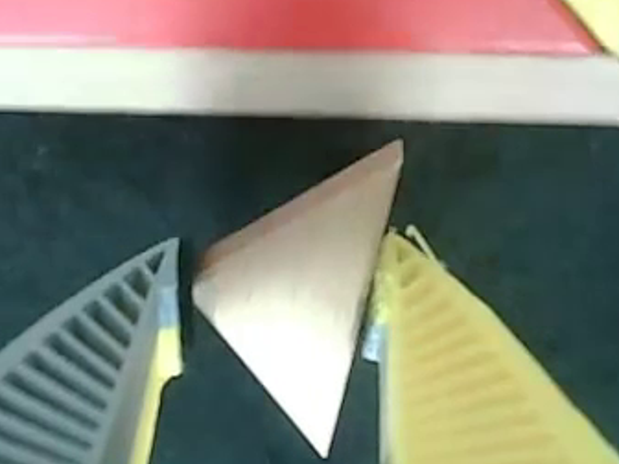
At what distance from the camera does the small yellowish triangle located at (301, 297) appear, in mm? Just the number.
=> 127
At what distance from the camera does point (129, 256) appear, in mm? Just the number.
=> 148
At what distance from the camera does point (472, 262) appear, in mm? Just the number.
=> 146
